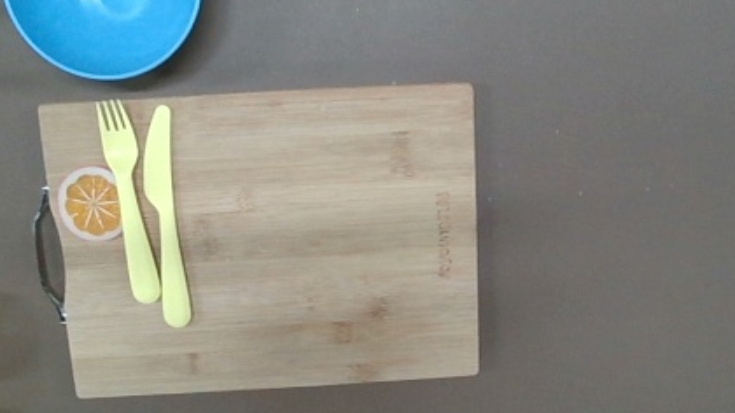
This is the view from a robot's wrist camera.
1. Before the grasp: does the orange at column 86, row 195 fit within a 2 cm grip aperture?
No.
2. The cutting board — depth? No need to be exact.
~53 cm.
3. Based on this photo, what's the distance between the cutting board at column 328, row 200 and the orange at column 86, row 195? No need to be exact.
~18 cm.
